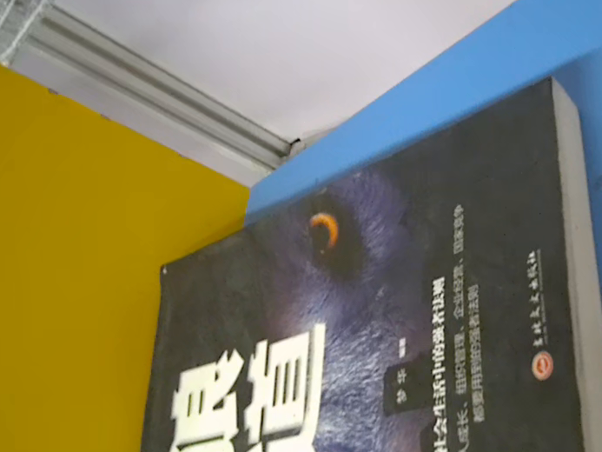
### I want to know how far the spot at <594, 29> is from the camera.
17.5 cm

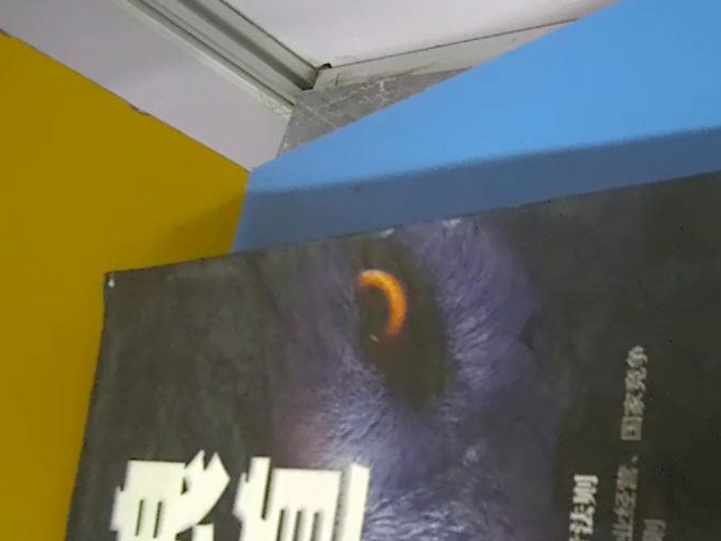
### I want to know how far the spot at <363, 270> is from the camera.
16.9 cm

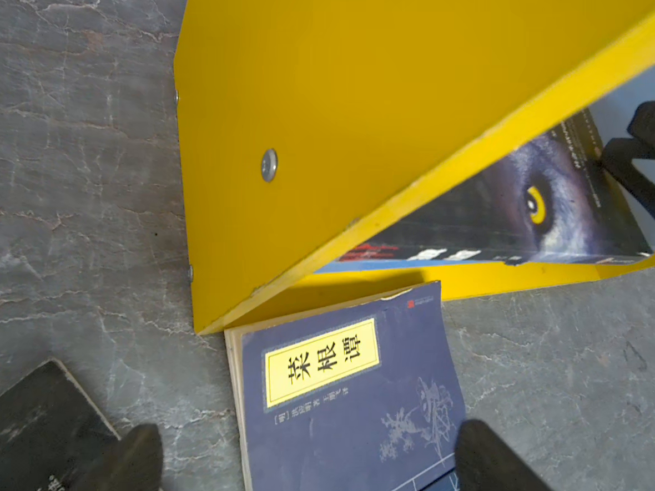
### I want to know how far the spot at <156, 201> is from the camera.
24.6 cm

